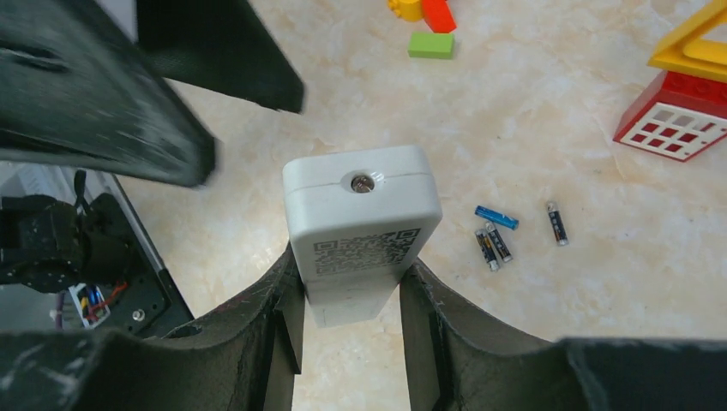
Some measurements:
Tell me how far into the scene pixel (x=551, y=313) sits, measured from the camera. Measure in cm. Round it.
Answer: 35 centimetres.
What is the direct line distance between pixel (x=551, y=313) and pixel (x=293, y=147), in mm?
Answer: 335 millimetres.
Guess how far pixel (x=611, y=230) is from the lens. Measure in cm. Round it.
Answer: 35 centimetres.
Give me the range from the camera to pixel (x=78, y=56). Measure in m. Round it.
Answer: 0.08 metres.
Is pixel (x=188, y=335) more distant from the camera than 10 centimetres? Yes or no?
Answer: No.
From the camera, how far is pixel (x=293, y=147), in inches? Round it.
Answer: 18 inches.
